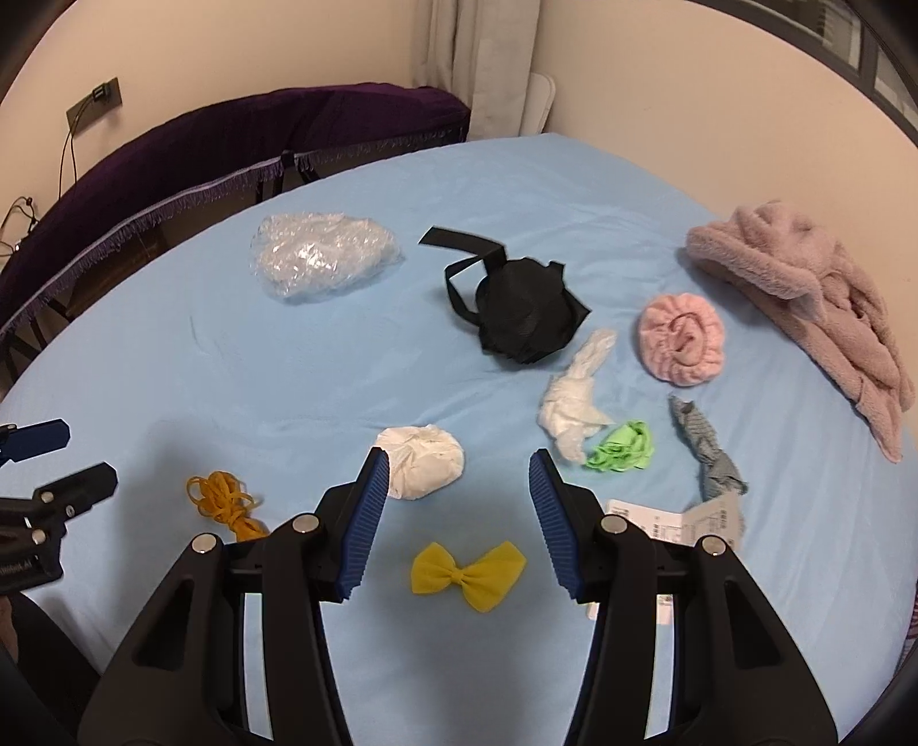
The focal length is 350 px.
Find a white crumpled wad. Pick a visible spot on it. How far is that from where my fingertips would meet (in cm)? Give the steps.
Where the fingertips would meet: pixel (462, 465), depth: about 12.9 cm
White crumpled wad: pixel (422, 459), depth: about 21.8 cm
Forward = object depth - fingertip depth = 21.8 - 12.9 = 8.9 cm
Right of the fingertips: about -2.4 cm
Down from the fingertips: about 2.1 cm
Distance = sqrt(forward^2 + right^2 + down^2) = sqrt(8.9^2 + (-2.4)^2 + 2.1^2) = 9.5 cm
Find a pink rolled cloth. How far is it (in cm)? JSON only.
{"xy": [683, 338], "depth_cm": 24.6}
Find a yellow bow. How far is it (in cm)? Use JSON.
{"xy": [467, 574], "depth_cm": 18.5}
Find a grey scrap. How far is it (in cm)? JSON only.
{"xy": [708, 453], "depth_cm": 22.1}
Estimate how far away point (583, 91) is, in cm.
64.1
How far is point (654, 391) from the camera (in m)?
0.277
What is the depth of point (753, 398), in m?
0.275
